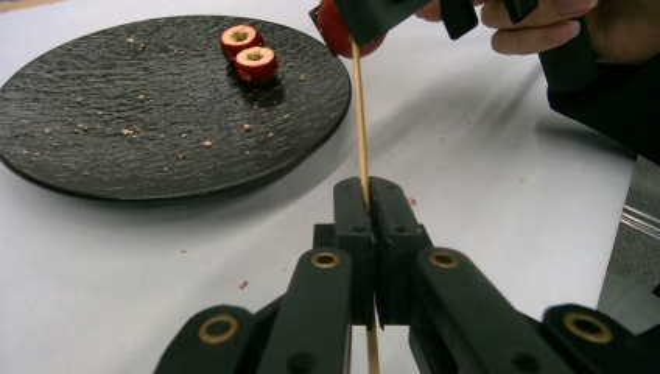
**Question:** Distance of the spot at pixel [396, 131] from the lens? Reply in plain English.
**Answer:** From where the picture was taken, the spot at pixel [396, 131] is about 0.231 m away.

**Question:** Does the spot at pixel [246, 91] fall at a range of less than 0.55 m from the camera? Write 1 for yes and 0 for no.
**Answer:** 1

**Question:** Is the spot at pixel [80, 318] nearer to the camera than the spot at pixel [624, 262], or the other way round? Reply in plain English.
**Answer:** Depth-wise, of the spot at pixel [624, 262] and the spot at pixel [80, 318], the nearer is the spot at pixel [80, 318].

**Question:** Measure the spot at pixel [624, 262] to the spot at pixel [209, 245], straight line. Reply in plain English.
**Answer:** The direct distance between the spot at pixel [624, 262] and the spot at pixel [209, 245] works out to 1.206 m.

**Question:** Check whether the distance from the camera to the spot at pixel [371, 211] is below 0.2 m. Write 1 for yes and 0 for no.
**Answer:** 1

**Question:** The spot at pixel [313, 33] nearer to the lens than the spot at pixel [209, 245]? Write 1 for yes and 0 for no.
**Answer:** 0

